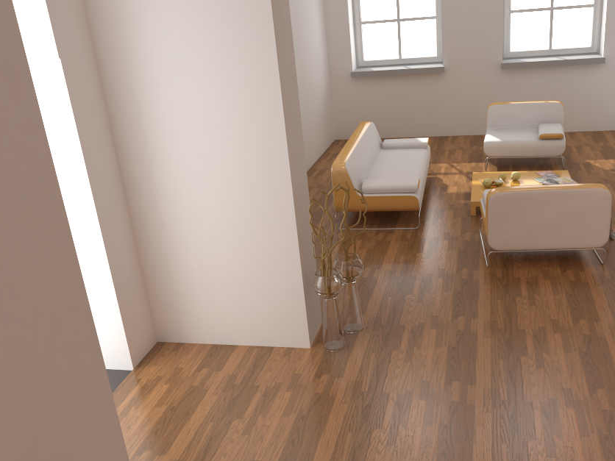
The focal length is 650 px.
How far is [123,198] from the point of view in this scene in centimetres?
423

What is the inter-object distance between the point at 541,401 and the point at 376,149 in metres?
4.40

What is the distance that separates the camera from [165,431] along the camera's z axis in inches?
144

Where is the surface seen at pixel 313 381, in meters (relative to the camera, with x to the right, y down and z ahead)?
(0.03, 0.93, 3.97)

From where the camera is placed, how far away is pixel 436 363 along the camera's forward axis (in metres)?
4.01

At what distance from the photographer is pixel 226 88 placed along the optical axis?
3.82 meters

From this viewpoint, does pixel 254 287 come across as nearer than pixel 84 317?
No

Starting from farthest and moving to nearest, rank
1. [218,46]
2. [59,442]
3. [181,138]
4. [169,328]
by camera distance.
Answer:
[169,328], [181,138], [218,46], [59,442]

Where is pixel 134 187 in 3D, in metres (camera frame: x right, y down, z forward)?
(-1.10, -0.27, 4.22)

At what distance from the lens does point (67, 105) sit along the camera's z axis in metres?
3.73

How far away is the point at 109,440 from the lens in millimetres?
2048

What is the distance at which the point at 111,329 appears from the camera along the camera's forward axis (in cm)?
425

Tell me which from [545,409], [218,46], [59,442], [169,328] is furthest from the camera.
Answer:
[169,328]

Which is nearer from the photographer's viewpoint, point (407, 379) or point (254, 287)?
point (407, 379)

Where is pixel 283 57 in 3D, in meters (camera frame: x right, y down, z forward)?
(-0.14, -1.00, 3.79)

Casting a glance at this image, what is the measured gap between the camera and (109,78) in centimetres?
399

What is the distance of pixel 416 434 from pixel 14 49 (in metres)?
2.66

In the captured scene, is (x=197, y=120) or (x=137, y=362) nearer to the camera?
(x=197, y=120)

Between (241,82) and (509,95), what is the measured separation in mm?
6296

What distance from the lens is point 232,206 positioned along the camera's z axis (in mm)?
4095

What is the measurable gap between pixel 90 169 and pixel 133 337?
1.16m

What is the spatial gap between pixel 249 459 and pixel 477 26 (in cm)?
728

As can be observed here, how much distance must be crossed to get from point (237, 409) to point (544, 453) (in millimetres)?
1705
